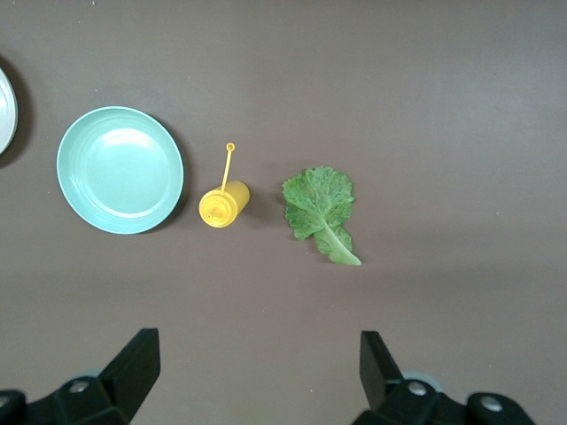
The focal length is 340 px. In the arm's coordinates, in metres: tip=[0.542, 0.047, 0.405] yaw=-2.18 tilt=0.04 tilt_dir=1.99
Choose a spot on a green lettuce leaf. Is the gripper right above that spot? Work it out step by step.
Green lettuce leaf: at (317, 195)
Going straight down, the gripper lands at: (281, 214)
Offset right in the image ~ 0.058 m
Offset up in the image ~ 0.033 m
Image right, in the arm's axes = (cos(yaw), sin(yaw)) = (cos(-2.18), sin(-2.18)) = (-0.572, -0.820)
Image up, in the arm's axes = (-sin(yaw), cos(yaw)) = (0.820, -0.572)
Move = offset right * image right + offset up * image up = 0.058 * (-0.572, -0.820) + 0.033 * (0.820, -0.572) = (-0.006, -0.066) m
New position = tip + move = (0.542, 0.047) + (-0.006, -0.066) = (0.536, -0.019) m
Length of the move = sqrt((-0.006)**2 + (-0.066)**2) = 0.066 m
Lined up (within 0.02 m)? 0.066 >= 0.02, so no
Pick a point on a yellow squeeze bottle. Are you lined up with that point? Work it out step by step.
Yellow squeeze bottle: at (221, 204)
Going straight down, the gripper lands at: (281, 214)
Offset right in the image ~ -0.068 m
Offset up in the image ~ 0.036 m
Image right, in the arm's axes = (cos(yaw), sin(yaw)) = (cos(-2.18), sin(-2.18)) = (-0.572, -0.820)
Image up, in the arm's axes = (-sin(yaw), cos(yaw)) = (0.820, -0.572)
Move = offset right * image right + offset up * image up = -0.068 * (-0.572, -0.820) + 0.036 * (0.820, -0.572) = (0.068, 0.035) m
New position = tip + move = (0.542, 0.047) + (0.068, 0.035) = (0.610, 0.082) m
Length of the move = sqrt(0.068**2 + 0.035**2) = 0.076 m
Lined up (within 0.02 m)? 0.076 >= 0.02, so no
